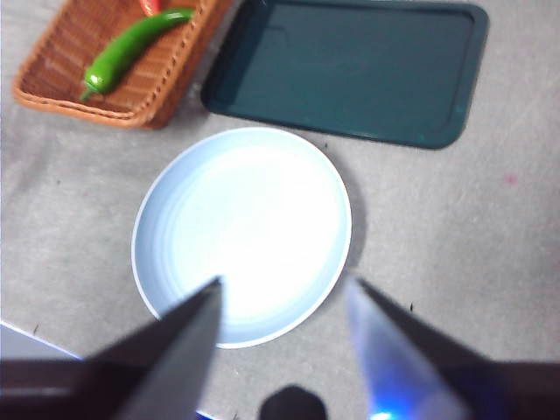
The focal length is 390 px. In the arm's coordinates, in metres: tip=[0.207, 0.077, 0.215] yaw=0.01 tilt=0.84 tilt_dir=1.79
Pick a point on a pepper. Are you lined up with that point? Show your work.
Pepper: pixel (127, 47)
Going straight down, the gripper lands at: (343, 359)
Offset right in the picture ≈ -0.224 m
Offset up in the picture ≈ 0.331 m
Picture right, in the arm's axes = (cos(yaw), sin(yaw)) = (cos(0.01), sin(0.01)) = (1.000, 0.010)
Picture up, in the arm's axes = (-sin(yaw), cos(yaw)) = (-0.010, 1.000)
Move = offset right × picture right + offset up × picture up = -0.224 × (1.000, 0.010) + 0.331 × (-0.010, 1.000) = (-0.227, 0.329) m
Target = tip + move = (0.207, 0.077) + (-0.227, 0.329) = (-0.020, 0.406) m
Distance to move = √((-0.227)² + 0.329²) = 0.400 m
Lined up (within 0.02 m)? 0.400 ≥ 0.02, so no
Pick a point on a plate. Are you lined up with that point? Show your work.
Plate: pixel (248, 209)
Going straight down, the gripper lands at: (343, 359)
Offset right in the picture ≈ -0.083 m
Offset up in the picture ≈ 0.134 m
Picture right, in the arm's axes = (cos(yaw), sin(yaw)) = (cos(0.01), sin(0.01)) = (1.000, 0.010)
Picture up, in the arm's axes = (-sin(yaw), cos(yaw)) = (-0.010, 1.000)
Move = offset right × picture right + offset up × picture up = -0.083 × (1.000, 0.010) + 0.134 × (-0.010, 1.000) = (-0.084, 0.133) m
Target = tip + move = (0.207, 0.077) + (-0.084, 0.133) = (0.123, 0.210) m
Distance to move = √((-0.084)² + 0.133²) = 0.157 m
Lined up (within 0.02 m)? 0.157 ≥ 0.02, so no
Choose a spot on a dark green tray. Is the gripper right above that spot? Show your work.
Dark green tray: pixel (372, 70)
Going straight down, the gripper lands at: (343, 359)
Offset right in the picture ≈ 0.044 m
Offset up in the picture ≈ 0.266 m
Picture right, in the arm's axes = (cos(yaw), sin(yaw)) = (cos(0.01), sin(0.01)) = (1.000, 0.010)
Picture up, in the arm's axes = (-sin(yaw), cos(yaw)) = (-0.010, 1.000)
Move = offset right × picture right + offset up × picture up = 0.044 × (1.000, 0.010) + 0.266 × (-0.010, 1.000) = (0.041, 0.266) m
Target = tip + move = (0.207, 0.077) + (0.041, 0.266) = (0.248, 0.343) m
Distance to move = √(0.041² + 0.266²) = 0.269 m
Lined up (within 0.02 m)? 0.269 ≥ 0.02, so no
